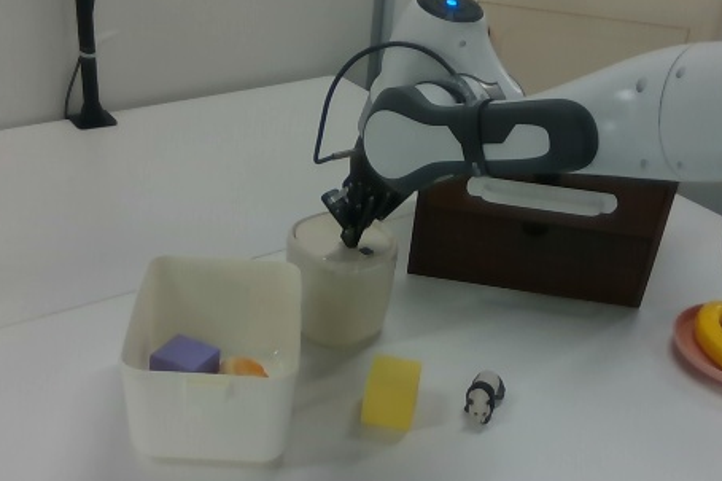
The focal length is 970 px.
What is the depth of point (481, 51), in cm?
95.1
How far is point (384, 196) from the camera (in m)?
1.156
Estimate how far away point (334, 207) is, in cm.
112.8
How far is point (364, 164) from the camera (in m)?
1.095
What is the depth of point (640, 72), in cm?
76.9
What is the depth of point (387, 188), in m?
1.110
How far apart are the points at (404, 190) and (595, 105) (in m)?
0.221
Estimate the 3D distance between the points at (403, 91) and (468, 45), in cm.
9.4
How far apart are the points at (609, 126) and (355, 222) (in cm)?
45.4
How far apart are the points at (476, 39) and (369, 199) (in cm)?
25.4
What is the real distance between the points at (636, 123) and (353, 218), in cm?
47.7
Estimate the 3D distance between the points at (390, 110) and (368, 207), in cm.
26.4
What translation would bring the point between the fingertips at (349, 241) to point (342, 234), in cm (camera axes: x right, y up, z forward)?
-0.8, 0.7, -1.5
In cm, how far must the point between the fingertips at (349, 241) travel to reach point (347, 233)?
2.9
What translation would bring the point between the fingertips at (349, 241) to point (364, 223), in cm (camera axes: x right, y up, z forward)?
2.0, 1.9, -3.5
